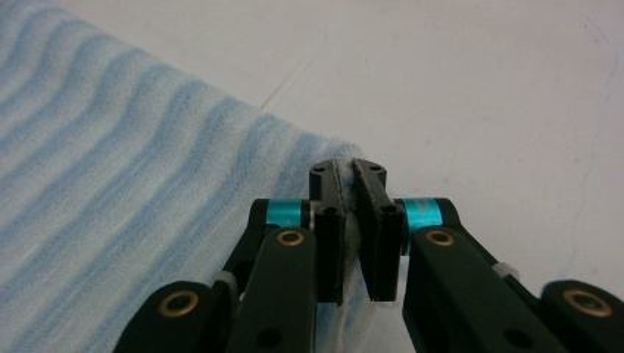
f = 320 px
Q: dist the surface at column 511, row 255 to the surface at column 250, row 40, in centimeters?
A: 15.4
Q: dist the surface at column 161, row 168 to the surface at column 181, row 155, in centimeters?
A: 0.9
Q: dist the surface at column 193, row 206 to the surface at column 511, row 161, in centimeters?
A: 12.6
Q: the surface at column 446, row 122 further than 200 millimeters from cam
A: No
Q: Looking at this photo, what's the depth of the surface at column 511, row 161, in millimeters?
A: 132
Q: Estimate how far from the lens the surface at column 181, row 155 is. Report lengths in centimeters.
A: 12.0
